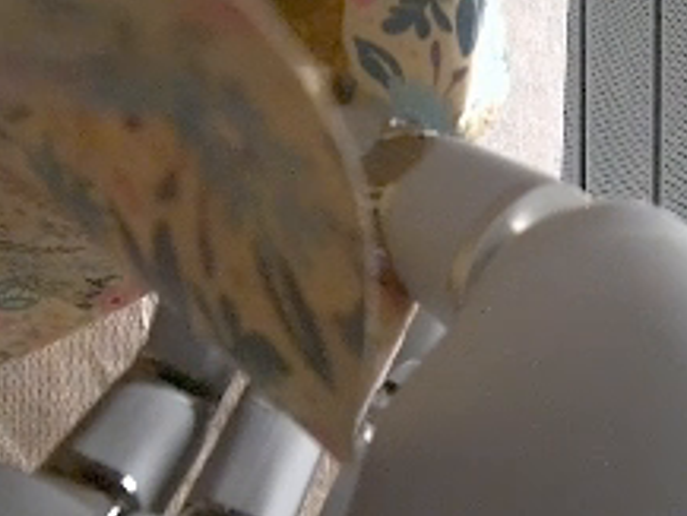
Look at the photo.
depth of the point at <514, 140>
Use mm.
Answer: 738 mm
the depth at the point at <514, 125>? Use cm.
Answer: 74.1 cm
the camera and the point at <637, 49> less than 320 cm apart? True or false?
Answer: true
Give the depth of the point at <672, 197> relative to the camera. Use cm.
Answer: 139.2 cm
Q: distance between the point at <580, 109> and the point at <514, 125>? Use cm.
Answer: 85.5 cm
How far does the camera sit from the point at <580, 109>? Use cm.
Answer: 151.3 cm
